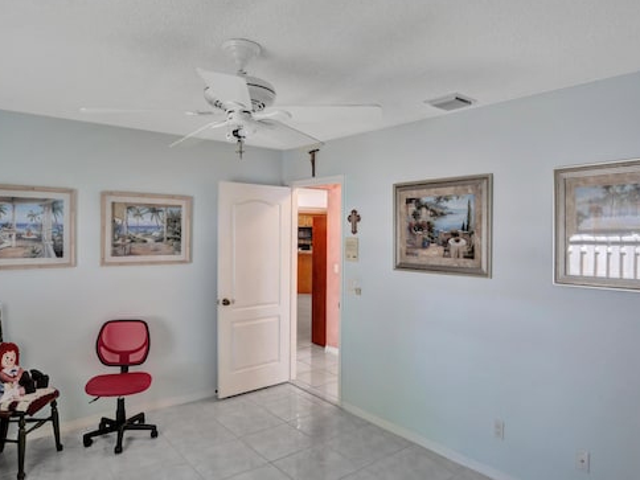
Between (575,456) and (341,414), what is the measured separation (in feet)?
6.26

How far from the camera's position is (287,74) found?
2.45 m

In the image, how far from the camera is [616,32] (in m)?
1.92

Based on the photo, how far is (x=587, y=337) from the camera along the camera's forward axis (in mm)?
2516

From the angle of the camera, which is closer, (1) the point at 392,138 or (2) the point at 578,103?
(2) the point at 578,103

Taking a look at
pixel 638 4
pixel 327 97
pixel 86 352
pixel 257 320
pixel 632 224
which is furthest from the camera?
pixel 257 320

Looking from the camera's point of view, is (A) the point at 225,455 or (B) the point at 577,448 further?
(A) the point at 225,455

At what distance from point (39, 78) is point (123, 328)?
1993 mm

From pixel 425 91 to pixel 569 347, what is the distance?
1.76 m

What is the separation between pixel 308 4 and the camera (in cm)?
171

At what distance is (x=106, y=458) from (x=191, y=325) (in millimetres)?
1303

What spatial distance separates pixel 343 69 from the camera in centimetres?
236

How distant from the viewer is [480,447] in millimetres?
3020

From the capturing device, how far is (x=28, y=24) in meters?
1.90

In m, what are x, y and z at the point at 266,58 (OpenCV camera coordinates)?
(-0.27, -0.92, 2.24)

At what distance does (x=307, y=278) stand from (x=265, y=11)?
886 centimetres

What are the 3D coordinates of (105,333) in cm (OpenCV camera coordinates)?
(-175, 76, 358)

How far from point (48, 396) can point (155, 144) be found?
2140mm

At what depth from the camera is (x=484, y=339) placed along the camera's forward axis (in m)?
3.00

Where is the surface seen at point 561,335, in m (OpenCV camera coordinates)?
(1.44, 0.57, 2.62)

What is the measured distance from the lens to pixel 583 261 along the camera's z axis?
252 cm

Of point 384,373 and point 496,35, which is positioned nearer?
point 496,35

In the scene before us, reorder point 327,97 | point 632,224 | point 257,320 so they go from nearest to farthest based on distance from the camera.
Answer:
1. point 632,224
2. point 327,97
3. point 257,320
